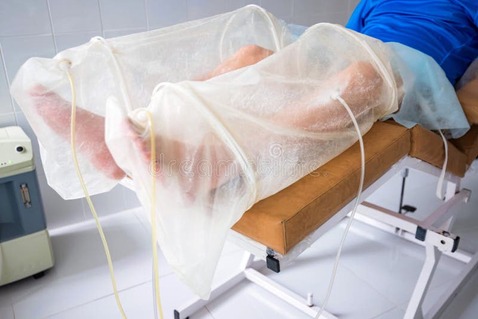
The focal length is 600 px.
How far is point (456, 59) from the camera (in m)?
1.93
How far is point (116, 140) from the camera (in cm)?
108.7
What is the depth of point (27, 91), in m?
1.30
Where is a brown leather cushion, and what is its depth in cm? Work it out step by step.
Pixel: (323, 191)
Opposite edges: (253, 239), (408, 131)
Apparent span = √((408 − 253)² + (239 − 131)²) = 189 px
True span ≈ 42.0 cm
Distance = focal length × true span / apparent span = 600 × 42.0 / 189 = 133.3 cm
